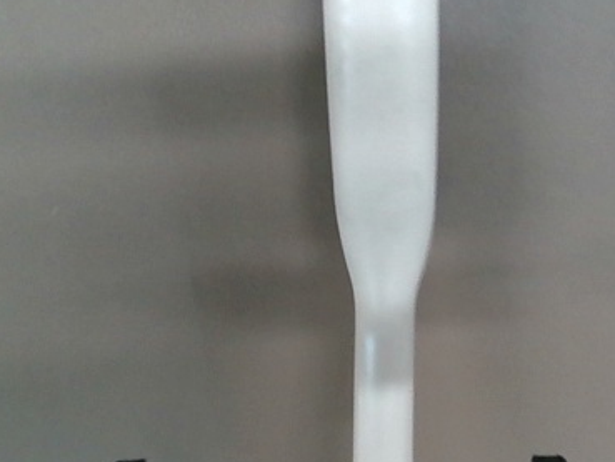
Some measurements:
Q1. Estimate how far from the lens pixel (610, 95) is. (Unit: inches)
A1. 9.8 inches from the camera.

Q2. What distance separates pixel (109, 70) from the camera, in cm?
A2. That's 28.3 centimetres.

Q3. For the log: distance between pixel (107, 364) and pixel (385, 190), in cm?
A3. Roughly 18.5 centimetres in a straight line.

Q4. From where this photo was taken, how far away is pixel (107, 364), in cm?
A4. About 33.5 centimetres from the camera.

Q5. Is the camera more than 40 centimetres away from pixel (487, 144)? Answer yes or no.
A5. no

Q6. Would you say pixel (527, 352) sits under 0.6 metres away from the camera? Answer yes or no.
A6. yes

